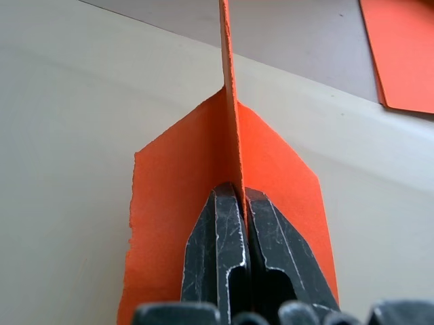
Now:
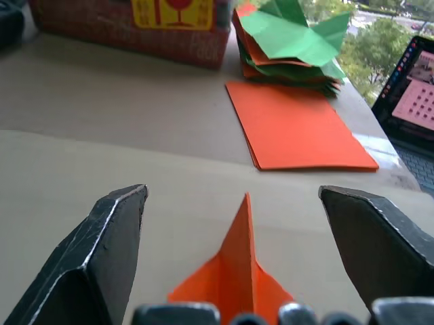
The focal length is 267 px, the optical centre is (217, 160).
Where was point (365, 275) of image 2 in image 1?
on the gripper
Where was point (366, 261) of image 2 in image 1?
on the gripper
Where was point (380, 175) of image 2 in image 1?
out of view
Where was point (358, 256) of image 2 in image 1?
on the gripper
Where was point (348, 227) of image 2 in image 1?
on the gripper
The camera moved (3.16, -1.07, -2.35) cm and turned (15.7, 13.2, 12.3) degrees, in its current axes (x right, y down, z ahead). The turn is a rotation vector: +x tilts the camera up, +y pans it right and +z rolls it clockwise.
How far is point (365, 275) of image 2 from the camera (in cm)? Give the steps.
Same point in image 1: it moves with the camera, so can't triangulate
Estimated depth ≈ 7.7 cm
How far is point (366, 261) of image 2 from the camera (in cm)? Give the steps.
Same point in image 1: it moves with the camera, so can't triangulate
Estimated depth ≈ 7.5 cm
